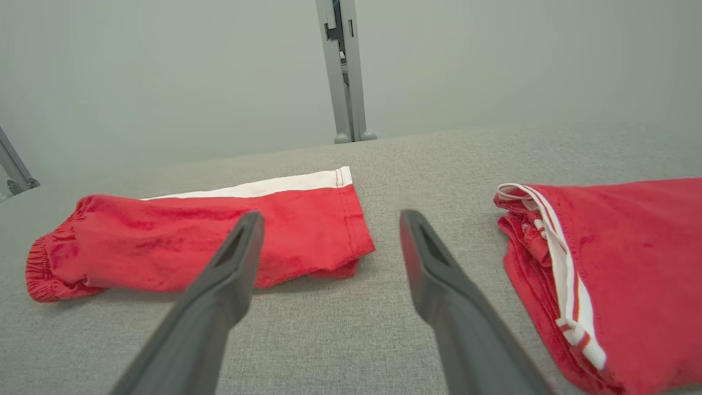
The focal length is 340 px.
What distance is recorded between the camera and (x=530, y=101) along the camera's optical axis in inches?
32.85

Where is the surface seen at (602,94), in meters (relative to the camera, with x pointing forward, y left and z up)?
(0.820, -0.572, 0.235)

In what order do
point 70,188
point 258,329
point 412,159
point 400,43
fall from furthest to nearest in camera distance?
1. point 400,43
2. point 70,188
3. point 412,159
4. point 258,329

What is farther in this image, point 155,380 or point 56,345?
point 56,345

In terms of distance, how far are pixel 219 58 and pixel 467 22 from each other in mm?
566

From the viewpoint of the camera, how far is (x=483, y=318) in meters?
0.07

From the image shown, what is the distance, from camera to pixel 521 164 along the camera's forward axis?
39.3cm

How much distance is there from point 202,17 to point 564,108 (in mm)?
864

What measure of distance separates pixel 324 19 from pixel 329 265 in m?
0.67

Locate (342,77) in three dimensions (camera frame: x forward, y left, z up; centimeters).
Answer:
(82.2, 2.1, 28.7)

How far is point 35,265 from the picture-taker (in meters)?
0.28

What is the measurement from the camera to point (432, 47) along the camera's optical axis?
0.78m

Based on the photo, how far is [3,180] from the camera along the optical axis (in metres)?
0.85

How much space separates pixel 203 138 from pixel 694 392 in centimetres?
96.0

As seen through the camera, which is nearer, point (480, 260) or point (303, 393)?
point (303, 393)

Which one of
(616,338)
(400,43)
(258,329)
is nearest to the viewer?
(616,338)

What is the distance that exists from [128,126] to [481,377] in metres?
1.06

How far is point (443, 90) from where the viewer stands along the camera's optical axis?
0.83 metres

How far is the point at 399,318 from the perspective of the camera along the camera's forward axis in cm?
24.3

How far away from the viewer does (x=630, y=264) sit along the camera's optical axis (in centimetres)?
23.3

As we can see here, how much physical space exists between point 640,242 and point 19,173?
4.516 ft

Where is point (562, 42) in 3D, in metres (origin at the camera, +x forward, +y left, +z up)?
(0.766, -0.453, 0.333)

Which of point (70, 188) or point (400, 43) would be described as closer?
point (70, 188)
